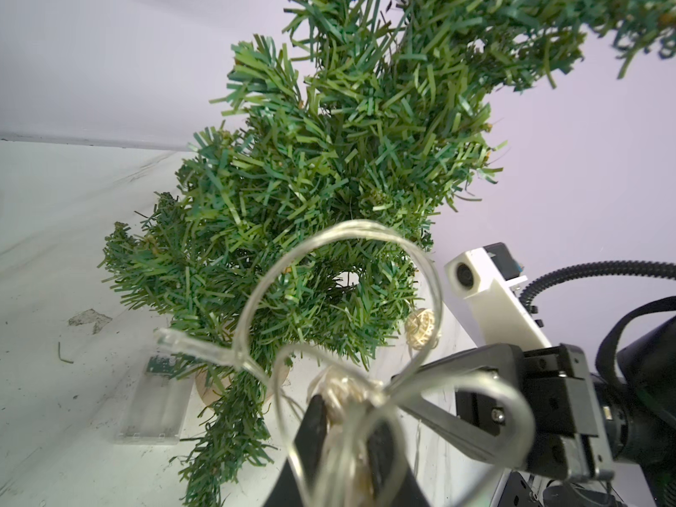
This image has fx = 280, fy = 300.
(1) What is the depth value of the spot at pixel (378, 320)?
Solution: 16.6cm
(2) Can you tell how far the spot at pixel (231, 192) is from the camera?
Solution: 13.0cm
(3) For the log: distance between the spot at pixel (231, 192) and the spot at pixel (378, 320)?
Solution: 10.1cm
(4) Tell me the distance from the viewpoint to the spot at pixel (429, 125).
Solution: 12.5cm
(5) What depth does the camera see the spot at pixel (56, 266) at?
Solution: 32.9cm
